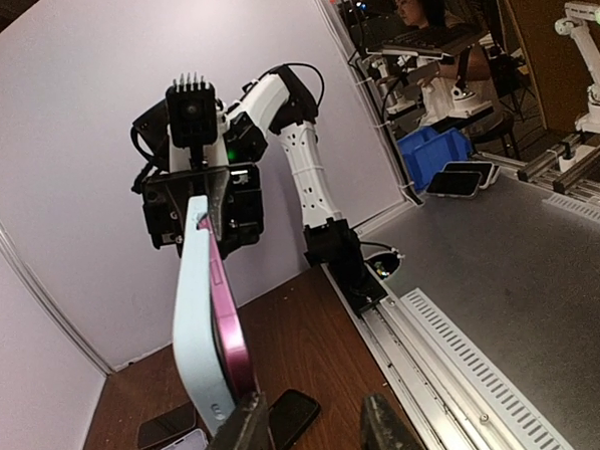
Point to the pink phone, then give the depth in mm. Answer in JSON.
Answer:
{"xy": [225, 313], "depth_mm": 97}

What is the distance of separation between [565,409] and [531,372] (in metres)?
0.070

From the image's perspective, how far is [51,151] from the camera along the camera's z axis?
0.667m

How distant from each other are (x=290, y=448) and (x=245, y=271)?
1.562 feet

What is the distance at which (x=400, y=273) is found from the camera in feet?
2.040

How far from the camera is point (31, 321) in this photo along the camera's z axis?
2.229ft

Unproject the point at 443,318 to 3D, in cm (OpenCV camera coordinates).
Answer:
(22.0, 14.3, 47.2)

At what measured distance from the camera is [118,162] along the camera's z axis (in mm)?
711

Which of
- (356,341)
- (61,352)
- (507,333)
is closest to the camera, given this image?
(507,333)

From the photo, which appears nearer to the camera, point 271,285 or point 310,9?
point 310,9

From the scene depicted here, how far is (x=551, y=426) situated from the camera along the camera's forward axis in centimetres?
24.7

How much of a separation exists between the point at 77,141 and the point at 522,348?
951mm

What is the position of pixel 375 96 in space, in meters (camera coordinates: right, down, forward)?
(0.177, -0.303, 0.747)

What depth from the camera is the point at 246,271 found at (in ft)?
2.680

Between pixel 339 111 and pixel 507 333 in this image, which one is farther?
pixel 339 111

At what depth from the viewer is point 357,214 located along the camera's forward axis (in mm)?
854

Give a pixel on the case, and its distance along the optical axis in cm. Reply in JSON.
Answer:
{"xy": [194, 313], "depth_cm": 9.4}

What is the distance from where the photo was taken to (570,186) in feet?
1.775

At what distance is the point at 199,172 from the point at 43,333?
0.827 meters
